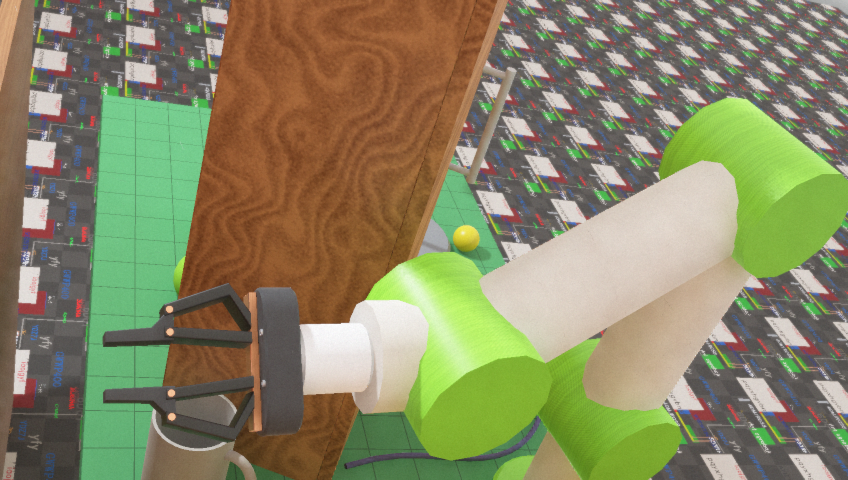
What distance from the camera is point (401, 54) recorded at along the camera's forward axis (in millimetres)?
700

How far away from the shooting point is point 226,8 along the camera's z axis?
3.606 m

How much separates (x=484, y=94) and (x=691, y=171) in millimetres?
2945

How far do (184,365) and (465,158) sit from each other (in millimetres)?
2328

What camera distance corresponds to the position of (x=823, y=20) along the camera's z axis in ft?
20.232

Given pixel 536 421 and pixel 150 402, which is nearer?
pixel 150 402

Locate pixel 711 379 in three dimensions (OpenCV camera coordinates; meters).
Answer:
(0.790, 0.384, 2.549)

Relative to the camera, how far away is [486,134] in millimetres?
1064

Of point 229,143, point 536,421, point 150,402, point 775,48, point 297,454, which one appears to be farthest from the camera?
point 775,48

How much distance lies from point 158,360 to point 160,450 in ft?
0.757

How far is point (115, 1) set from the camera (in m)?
3.379

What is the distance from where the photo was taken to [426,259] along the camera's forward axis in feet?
2.279

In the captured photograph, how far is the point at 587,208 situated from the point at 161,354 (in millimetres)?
2262

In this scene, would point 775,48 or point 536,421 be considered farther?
point 775,48

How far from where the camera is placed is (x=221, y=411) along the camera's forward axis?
88.7 cm

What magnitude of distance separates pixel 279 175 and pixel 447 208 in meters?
0.726

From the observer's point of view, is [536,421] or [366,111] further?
[536,421]

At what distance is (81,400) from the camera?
6.153 feet

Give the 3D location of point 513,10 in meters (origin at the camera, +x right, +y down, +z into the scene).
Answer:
(0.439, -1.126, 4.550)

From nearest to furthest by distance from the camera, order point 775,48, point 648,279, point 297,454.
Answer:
point 648,279 → point 297,454 → point 775,48

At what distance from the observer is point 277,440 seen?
940 millimetres

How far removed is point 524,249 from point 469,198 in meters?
1.306

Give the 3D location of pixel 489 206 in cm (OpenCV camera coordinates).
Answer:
(20.9, -10.7, 296.0)
